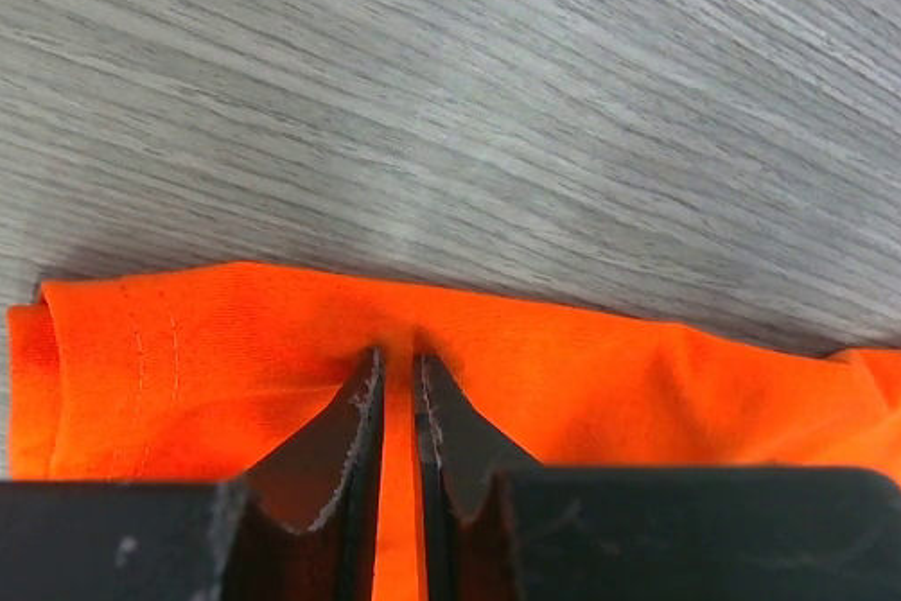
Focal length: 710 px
- Hey, is the orange cloth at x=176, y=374 within 10cm of your fingertips right now?
- Yes.
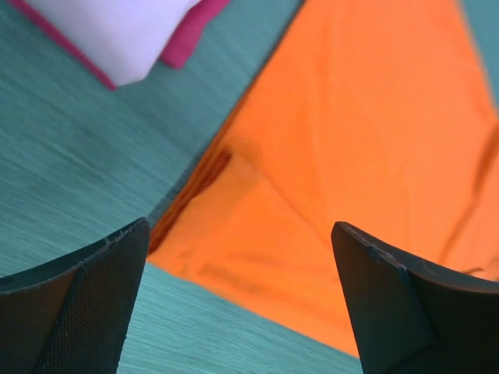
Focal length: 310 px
- Hey, is the orange cloth at x=364, y=125 within 8cm of your fingertips right now?
- No.
